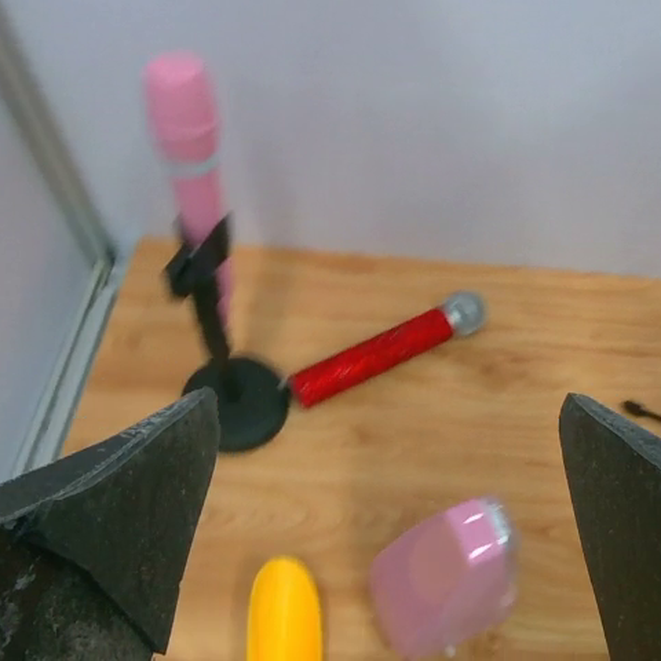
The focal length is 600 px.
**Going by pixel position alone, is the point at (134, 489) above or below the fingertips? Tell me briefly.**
The point at (134, 489) appears below the fingertips in the frame.

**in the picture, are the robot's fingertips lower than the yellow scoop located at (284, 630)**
No.

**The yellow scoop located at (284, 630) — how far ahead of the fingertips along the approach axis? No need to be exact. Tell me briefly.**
Close to 27 millimeters.

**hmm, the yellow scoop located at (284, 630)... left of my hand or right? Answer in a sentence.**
I'd say left.

